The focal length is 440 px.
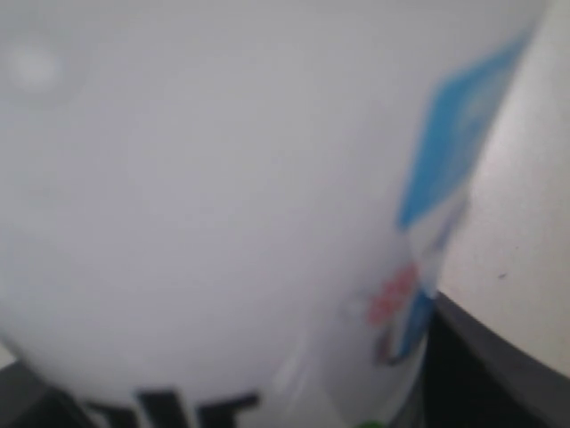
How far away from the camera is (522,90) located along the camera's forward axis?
10.17 inches

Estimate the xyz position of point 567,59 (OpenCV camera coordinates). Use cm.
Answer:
(17.9, -8.5, 27.8)

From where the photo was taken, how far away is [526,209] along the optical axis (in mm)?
195

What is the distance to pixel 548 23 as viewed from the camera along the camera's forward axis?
1.021ft

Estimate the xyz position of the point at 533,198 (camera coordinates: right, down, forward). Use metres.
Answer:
(0.112, 0.002, 0.199)

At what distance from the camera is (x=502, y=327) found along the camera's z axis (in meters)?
0.158

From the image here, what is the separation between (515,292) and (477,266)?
16 mm

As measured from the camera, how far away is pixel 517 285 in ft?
0.554

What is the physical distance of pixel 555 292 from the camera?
6.53 inches

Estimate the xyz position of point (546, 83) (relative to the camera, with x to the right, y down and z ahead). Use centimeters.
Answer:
(15.5, -6.5, 26.2)

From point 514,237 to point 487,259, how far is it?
0.018 meters

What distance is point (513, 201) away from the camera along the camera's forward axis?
0.199m

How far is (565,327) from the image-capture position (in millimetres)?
156

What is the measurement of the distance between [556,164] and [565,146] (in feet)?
0.053

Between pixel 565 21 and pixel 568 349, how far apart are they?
25.7 centimetres

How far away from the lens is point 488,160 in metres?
0.218
